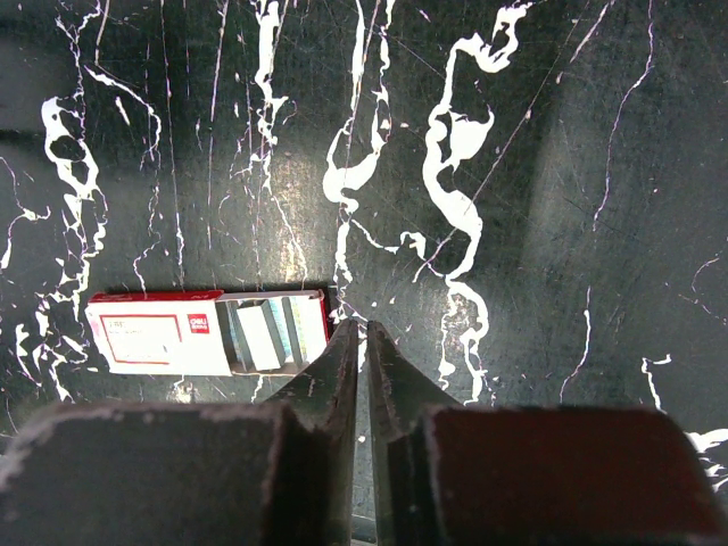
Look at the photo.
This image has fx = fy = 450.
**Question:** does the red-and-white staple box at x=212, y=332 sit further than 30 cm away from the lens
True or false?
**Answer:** false

